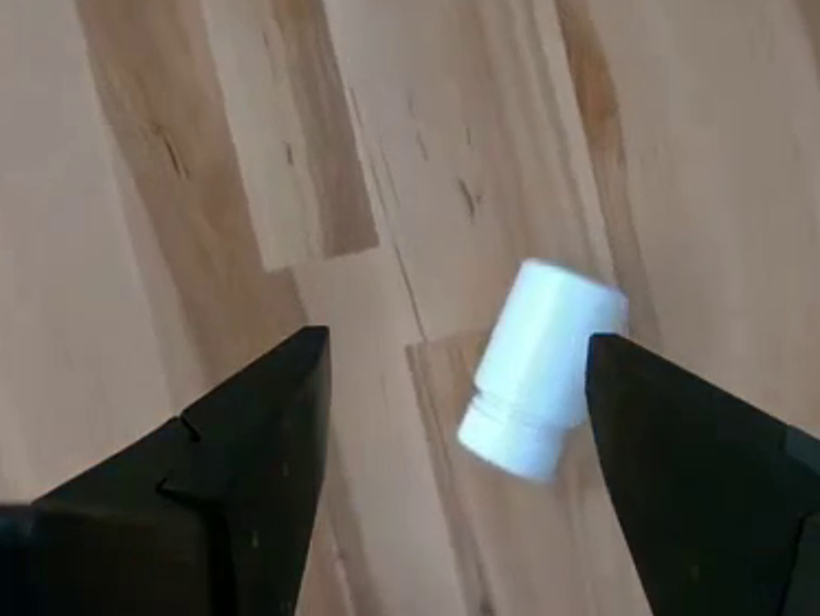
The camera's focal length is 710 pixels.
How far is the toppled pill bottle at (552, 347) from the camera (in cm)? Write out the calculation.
Real size ≈ 7.3 cm
Opposite edges: (500, 467), (584, 275)
Size in the image = sqrt((584 - 500)^2 + (467 - 275)^2) = 210 px
Depth = focal length * real size / size in the image = 710 * 7.3 / 210 = 24.7 cm
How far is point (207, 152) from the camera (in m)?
0.279
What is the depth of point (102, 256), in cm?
27.4
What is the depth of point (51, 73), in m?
0.271
